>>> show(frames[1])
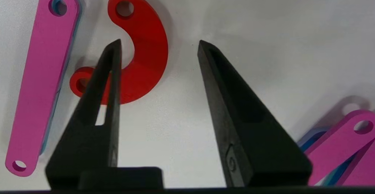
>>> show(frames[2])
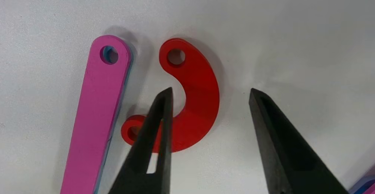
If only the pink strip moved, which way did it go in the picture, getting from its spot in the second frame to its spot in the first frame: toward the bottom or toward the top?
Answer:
toward the top
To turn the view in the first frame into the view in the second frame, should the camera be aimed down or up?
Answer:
up
